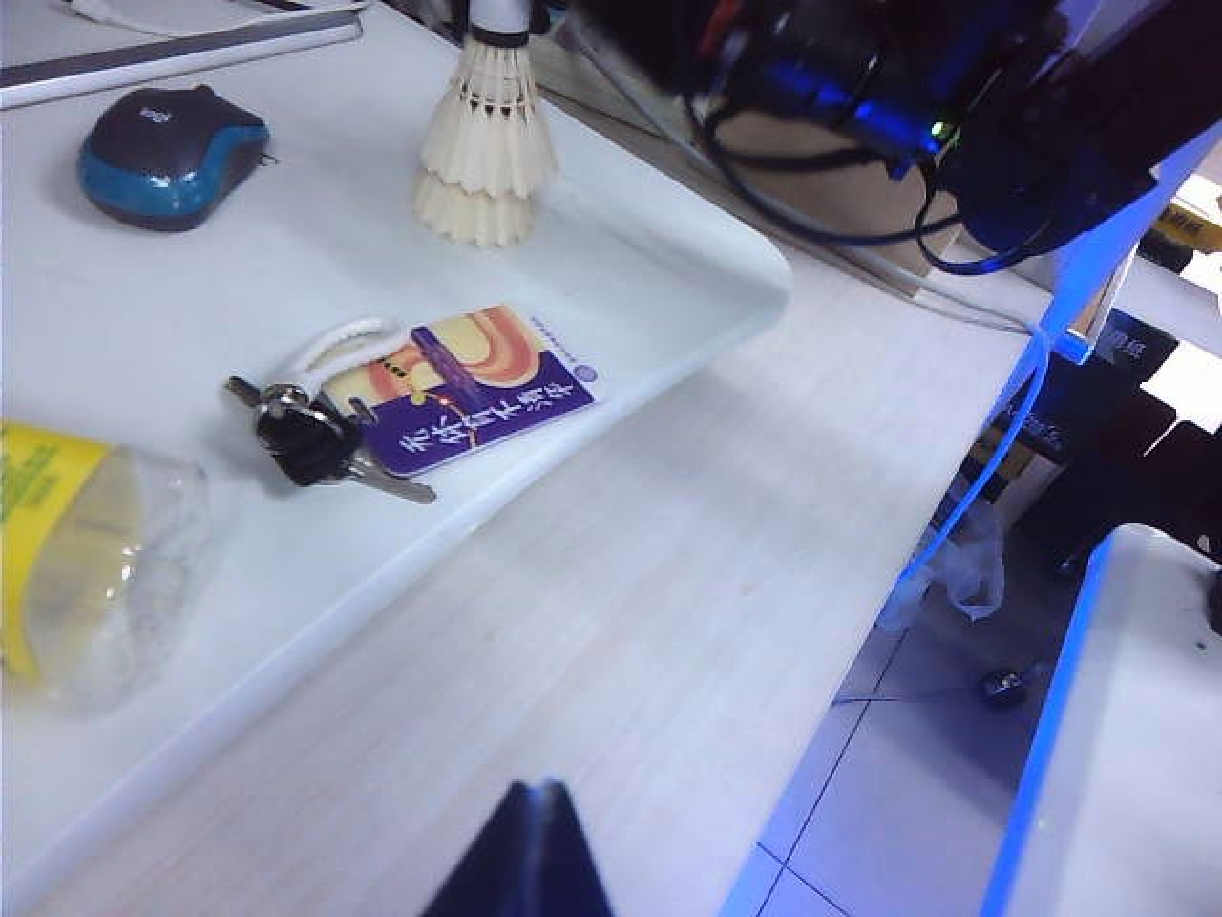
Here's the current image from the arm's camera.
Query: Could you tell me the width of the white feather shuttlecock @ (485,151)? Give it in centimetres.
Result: 5.8 centimetres.
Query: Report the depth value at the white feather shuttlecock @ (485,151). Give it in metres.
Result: 0.399 metres.
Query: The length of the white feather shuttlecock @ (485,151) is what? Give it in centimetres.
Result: 8.7 centimetres.
